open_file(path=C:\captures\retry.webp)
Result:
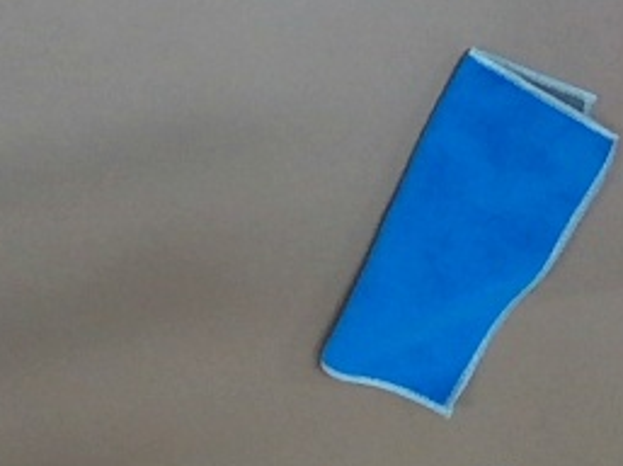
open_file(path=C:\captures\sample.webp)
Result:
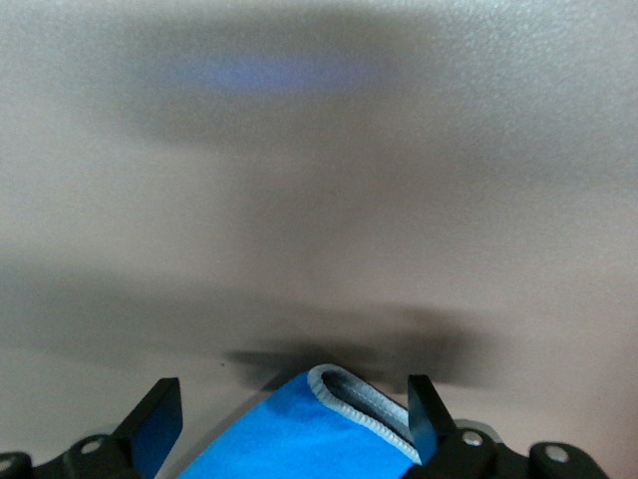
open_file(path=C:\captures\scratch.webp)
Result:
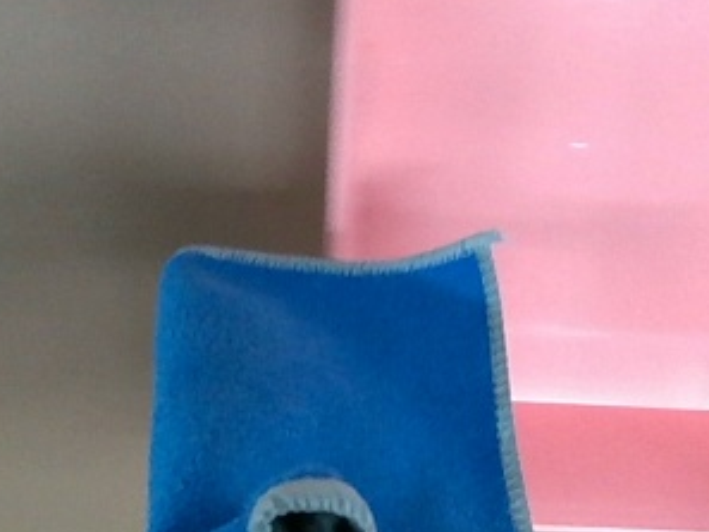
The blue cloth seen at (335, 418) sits 19.7 cm from the camera.
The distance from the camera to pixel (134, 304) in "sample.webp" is 15.5 cm.
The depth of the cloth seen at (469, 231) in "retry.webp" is 65.9 cm.
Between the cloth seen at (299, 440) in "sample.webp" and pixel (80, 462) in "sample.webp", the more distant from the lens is the cloth seen at (299, 440) in "sample.webp".
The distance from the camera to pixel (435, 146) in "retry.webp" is 64.3 cm.
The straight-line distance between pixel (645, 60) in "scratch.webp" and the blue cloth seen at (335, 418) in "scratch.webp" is 31.5 cm.
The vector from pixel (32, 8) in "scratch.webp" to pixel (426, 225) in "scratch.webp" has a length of 22.1 cm.
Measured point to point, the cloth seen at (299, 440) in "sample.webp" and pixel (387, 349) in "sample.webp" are 5.4 cm apart.
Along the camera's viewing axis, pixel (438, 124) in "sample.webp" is 11.0 cm out.
